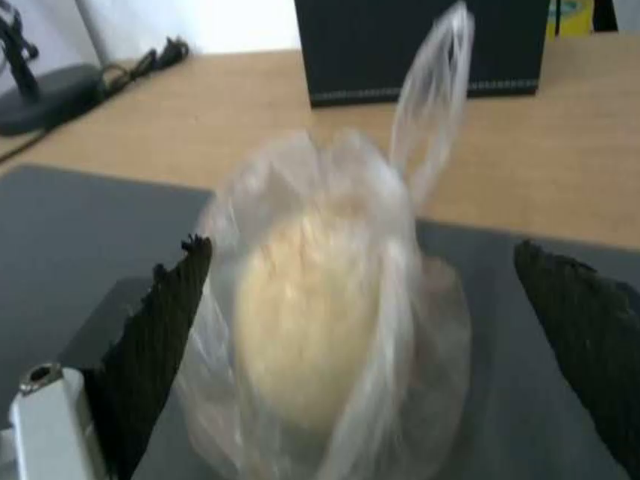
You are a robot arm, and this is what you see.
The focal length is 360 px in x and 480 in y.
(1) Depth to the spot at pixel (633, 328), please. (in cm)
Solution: approximately 7.7 centimetres
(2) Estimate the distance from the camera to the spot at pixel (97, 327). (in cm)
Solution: approximately 8.3 centimetres
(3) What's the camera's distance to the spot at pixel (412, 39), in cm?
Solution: approximately 30.4 centimetres
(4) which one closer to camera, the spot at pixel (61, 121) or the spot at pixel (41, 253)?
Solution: the spot at pixel (41, 253)
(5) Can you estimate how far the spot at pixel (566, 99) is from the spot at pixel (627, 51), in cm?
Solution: approximately 9.9 centimetres
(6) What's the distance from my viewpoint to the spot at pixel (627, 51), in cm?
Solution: approximately 33.0 centimetres
